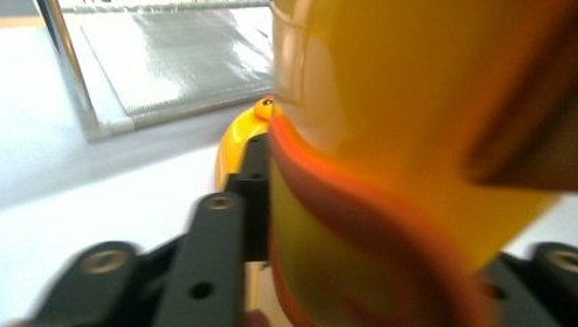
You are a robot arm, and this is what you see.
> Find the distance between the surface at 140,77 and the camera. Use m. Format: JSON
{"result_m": 0.305}
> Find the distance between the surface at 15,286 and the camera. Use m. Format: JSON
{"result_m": 0.155}
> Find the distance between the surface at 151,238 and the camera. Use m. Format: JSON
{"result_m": 0.187}
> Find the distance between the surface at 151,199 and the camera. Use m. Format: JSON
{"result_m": 0.208}
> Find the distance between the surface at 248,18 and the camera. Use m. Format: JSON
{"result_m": 0.469}
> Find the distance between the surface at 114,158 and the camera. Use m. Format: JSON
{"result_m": 0.227}
